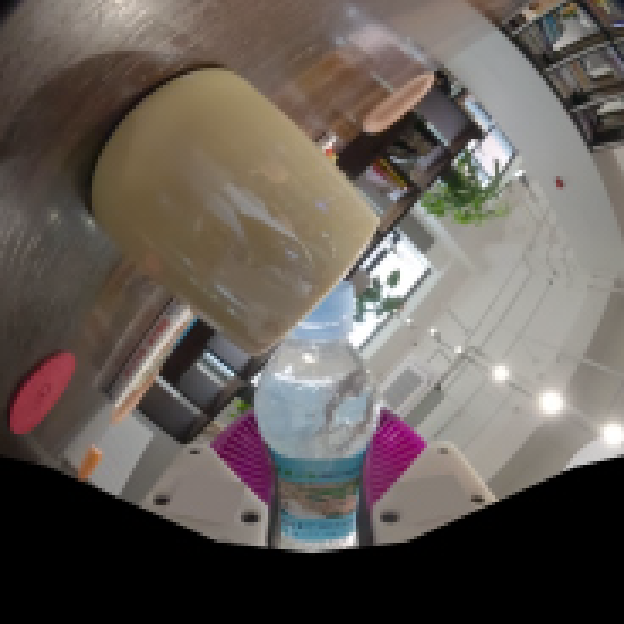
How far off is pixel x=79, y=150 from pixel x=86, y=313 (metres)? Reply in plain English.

Straight-line distance, pixel x=86, y=313 to pixel x=79, y=150: 0.133 metres.

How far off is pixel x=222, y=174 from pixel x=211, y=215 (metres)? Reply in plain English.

Straight-line distance, pixel x=211, y=215 to pixel x=222, y=174: 0.012 metres.

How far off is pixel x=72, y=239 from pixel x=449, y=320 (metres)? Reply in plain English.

Straight-line distance, pixel x=449, y=320 to pixel x=72, y=239: 6.414 metres.

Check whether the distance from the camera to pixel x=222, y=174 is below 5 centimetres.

No.

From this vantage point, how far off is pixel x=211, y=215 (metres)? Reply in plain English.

The z-distance from the camera to pixel x=211, y=215 is 0.078 metres.

